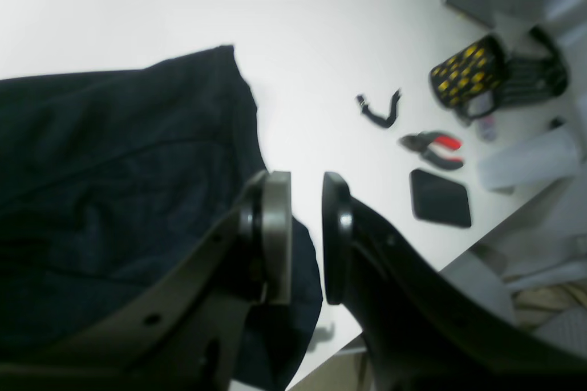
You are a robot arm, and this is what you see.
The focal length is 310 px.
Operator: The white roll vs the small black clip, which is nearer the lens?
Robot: the small black clip
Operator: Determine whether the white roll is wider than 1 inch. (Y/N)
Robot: Y
